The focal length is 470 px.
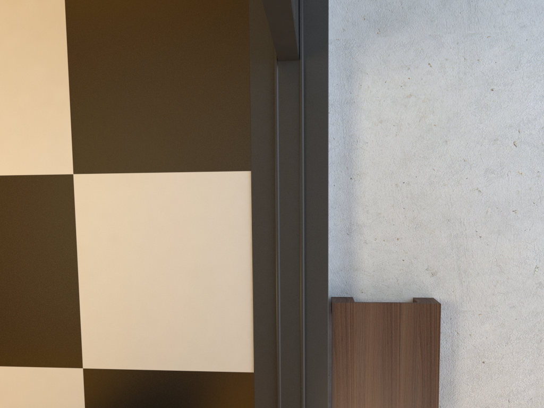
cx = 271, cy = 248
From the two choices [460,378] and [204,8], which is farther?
[460,378]

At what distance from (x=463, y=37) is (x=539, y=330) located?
1.01 metres

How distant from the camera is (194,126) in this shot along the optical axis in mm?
1501

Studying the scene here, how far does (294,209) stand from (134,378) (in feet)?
2.60

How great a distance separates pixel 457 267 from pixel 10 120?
1.58m

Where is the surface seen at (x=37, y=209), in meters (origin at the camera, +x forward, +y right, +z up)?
(1.58, -0.79, 0.13)

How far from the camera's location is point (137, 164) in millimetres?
1531

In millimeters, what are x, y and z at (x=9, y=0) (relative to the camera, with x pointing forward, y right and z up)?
(1520, -851, 804)

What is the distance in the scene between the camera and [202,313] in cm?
156

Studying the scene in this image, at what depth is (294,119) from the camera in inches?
57.3

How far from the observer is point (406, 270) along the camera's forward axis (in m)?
1.61

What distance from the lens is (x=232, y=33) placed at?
1.46 meters

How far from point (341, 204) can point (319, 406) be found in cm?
68

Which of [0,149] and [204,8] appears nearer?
[204,8]

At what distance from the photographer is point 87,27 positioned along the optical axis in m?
1.50

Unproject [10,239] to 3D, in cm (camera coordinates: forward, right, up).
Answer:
(160, -89, 3)

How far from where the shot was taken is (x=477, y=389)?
5.34 feet

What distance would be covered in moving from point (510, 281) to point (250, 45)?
1.15 meters

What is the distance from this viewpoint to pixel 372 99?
1570 mm

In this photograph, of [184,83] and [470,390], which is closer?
[184,83]

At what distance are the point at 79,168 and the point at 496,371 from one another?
157 centimetres
